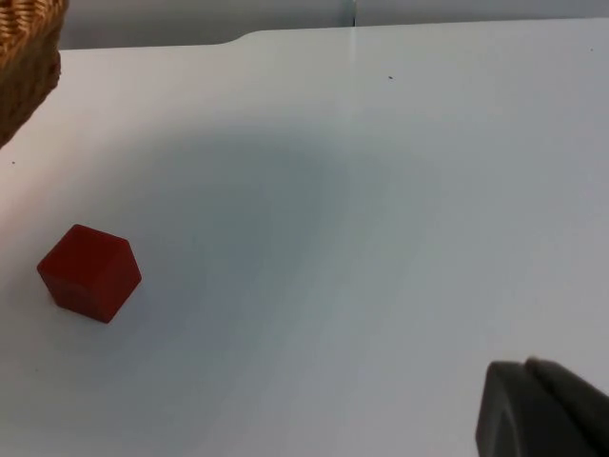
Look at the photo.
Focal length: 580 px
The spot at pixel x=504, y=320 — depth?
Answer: Depth: 45.1 centimeters.
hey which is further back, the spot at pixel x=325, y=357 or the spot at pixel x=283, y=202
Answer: The spot at pixel x=283, y=202 is farther.
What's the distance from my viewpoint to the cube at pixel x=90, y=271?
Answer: Depth: 43.0 centimeters.
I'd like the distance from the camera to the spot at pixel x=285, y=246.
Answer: Close to 51.1 centimeters.
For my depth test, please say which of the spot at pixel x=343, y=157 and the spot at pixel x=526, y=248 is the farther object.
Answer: Looks like the spot at pixel x=343, y=157.
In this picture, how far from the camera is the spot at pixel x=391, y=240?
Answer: 51.1 centimeters.
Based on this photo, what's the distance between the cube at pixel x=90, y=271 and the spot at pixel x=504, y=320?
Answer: The distance is about 31.5 centimeters.
